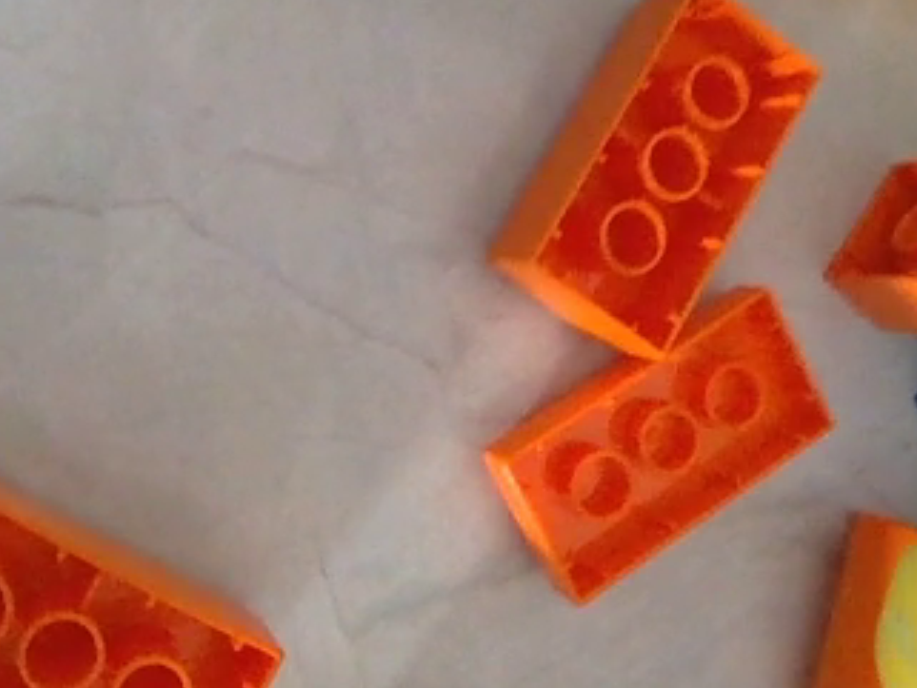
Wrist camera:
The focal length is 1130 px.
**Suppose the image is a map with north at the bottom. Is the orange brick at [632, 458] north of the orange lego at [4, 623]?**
No

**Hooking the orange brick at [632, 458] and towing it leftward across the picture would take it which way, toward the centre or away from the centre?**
Toward the centre

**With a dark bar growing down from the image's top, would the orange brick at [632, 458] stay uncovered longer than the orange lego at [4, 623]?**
No

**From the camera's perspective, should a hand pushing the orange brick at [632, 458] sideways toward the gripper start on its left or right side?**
Right

